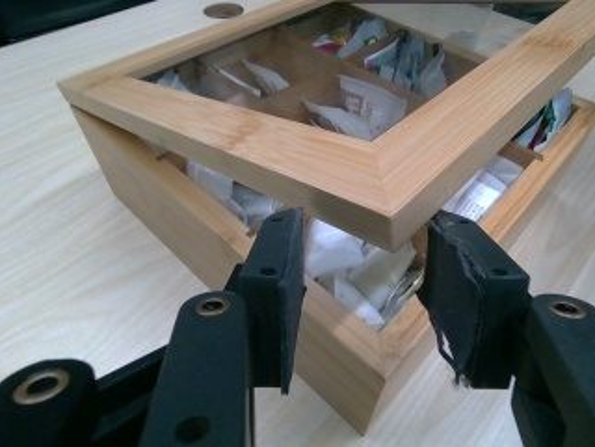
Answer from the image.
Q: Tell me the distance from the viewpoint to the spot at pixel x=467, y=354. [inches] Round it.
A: Maybe 3 inches.
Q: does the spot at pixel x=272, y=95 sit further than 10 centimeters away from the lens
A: Yes.
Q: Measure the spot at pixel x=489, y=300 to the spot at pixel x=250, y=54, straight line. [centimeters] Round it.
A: It comes to 27 centimeters.
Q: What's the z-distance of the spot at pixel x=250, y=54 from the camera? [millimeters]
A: It's about 296 millimeters away.
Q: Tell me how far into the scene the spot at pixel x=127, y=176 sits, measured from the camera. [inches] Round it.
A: It's about 9 inches away.
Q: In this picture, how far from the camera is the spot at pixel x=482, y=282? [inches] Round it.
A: Its depth is about 3 inches.
